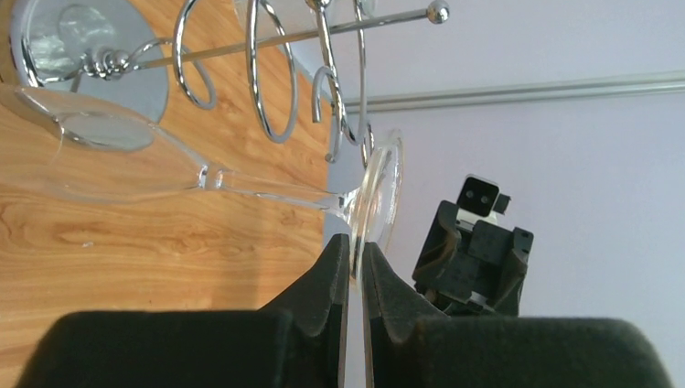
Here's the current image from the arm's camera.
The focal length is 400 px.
Operator: how far away is the spot at <639, 146> from the camera in this shot
Robot: 720 mm
Operator: Quick check: how far is the spot at <583, 42> from the spot at <93, 210>?
Robot: 749 mm
Operator: If I'm looking through this camera, how far away is the spot at <106, 109>?
Robot: 330 mm
